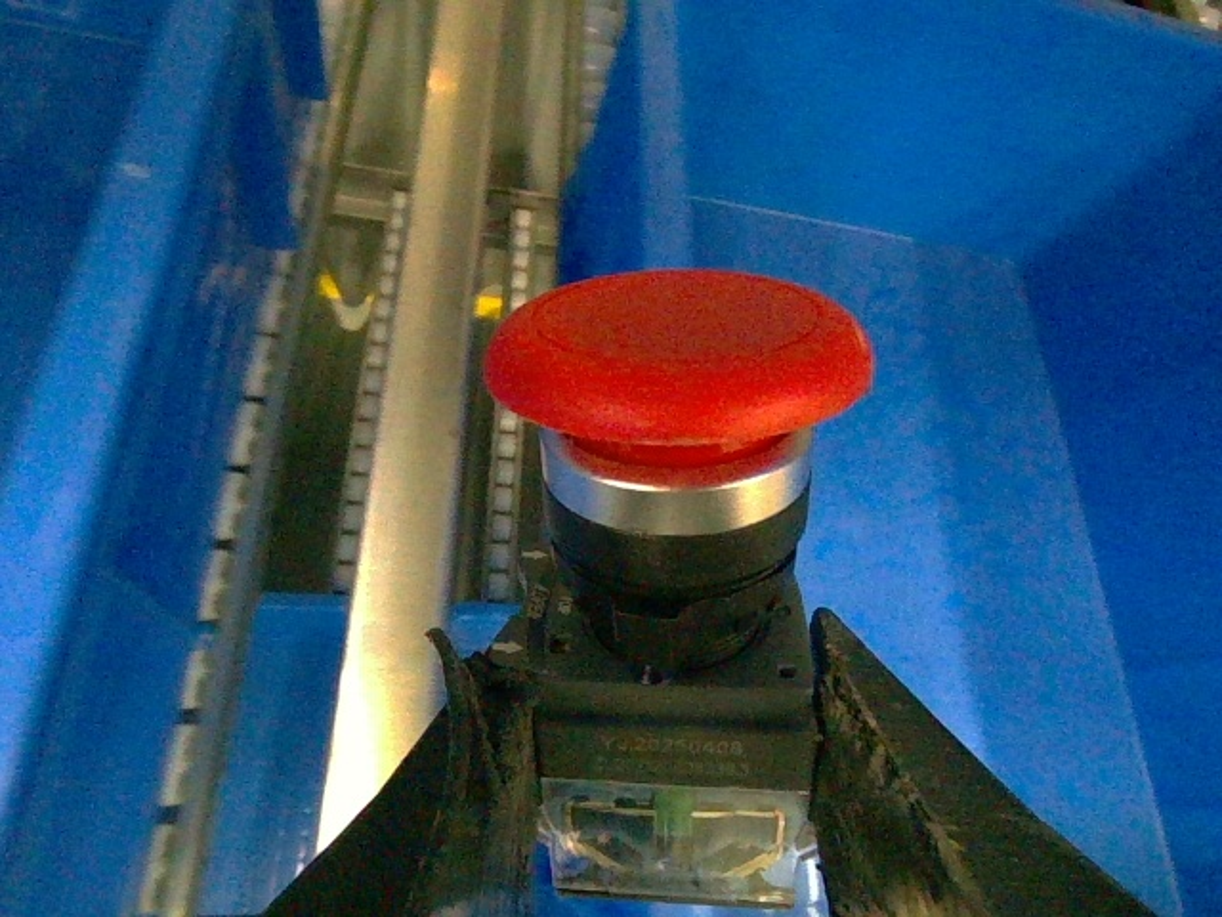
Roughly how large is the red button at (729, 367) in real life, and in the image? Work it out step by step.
Actual size ~ 3.8 cm
Edge pixels: (485, 367), (871, 367)
Size in the image = 871 - 485 = 386 px
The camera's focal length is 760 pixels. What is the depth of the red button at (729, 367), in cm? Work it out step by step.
Distance = focal length * actual size / size in the image = 760 * 3.8 / 386 = 7.5 cm
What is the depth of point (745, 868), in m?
0.086
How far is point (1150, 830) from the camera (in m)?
0.358
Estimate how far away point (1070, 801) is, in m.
0.355
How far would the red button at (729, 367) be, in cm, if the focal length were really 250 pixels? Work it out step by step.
Distance = focal length * actual size / size in the image = 250 * 3.8 / 386 = 2.5 cm
